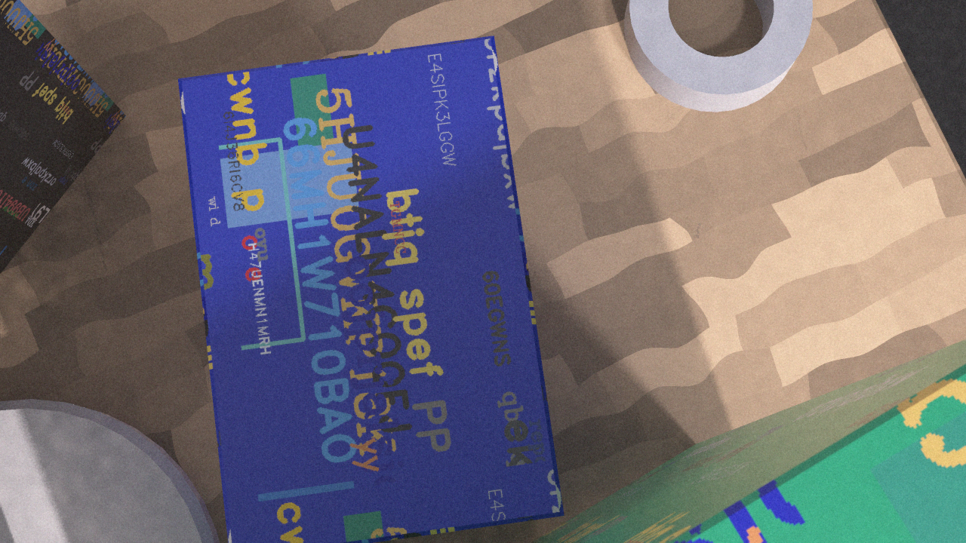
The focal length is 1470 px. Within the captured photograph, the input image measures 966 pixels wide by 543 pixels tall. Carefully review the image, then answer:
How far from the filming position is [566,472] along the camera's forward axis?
0.442 metres

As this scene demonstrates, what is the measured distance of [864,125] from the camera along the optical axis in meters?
0.459

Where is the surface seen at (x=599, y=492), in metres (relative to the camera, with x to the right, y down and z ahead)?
(0.035, 0.066, 0.441)

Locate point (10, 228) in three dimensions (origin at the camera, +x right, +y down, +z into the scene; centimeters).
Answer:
(-14.0, -1.3, 43.8)

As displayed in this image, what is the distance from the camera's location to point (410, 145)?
0.906ft

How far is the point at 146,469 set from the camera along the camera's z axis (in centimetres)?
42.9

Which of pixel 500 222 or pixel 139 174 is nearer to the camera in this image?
pixel 500 222

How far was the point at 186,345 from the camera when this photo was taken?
0.449 m

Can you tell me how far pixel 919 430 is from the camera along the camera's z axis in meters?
0.148

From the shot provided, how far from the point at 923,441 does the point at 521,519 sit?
0.126 meters

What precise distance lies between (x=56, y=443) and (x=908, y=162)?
0.271 meters

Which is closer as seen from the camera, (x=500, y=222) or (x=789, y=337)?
(x=500, y=222)

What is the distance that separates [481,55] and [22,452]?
8.78 inches

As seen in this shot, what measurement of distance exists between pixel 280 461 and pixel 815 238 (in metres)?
0.237

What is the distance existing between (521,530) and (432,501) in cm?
17.9

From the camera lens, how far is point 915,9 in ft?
3.214

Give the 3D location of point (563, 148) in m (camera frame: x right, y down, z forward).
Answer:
(0.025, -0.038, 0.458)

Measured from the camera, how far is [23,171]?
0.421m

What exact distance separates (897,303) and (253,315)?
245 mm

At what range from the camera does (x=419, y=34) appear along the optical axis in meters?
0.465
